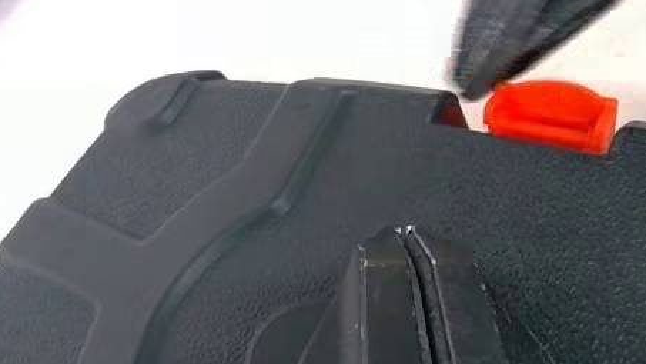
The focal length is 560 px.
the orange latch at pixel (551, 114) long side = 0.026 meters.
